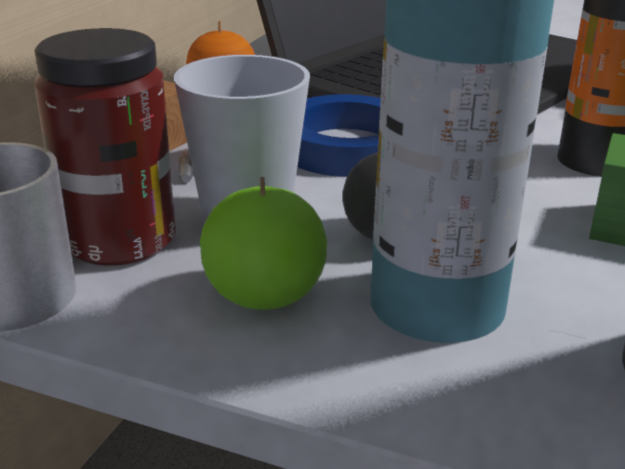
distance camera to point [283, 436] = 0.377m
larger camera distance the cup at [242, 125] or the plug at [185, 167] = the plug
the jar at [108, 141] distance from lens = 0.446m
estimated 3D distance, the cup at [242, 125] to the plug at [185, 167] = 0.130m
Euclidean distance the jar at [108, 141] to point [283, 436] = 0.187m
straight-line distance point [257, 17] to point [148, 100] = 1.084m
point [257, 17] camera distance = 1.485m
